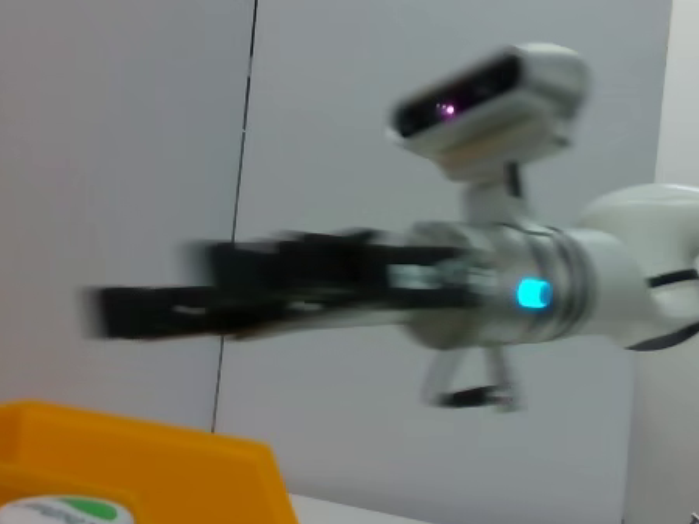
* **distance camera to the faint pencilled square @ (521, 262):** no faint pencilled square visible
* **farther from camera (the spot at (121, 386) vs the yellow bin @ (90, 459)):** the spot at (121, 386)
